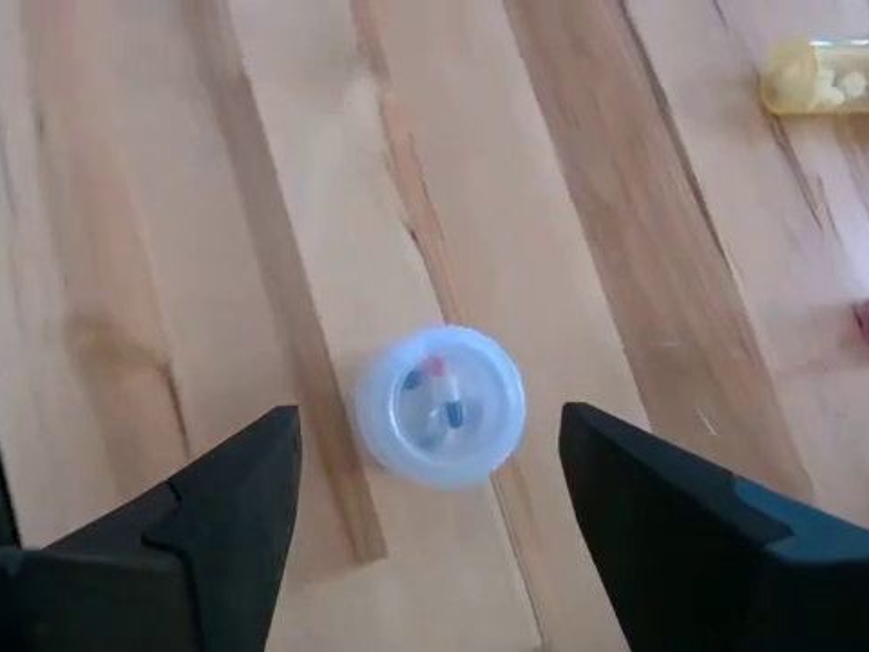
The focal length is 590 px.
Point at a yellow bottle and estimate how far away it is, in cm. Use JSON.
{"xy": [849, 75], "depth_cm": 19.7}
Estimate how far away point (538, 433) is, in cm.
17.6
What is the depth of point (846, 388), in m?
0.188
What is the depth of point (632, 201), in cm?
19.0
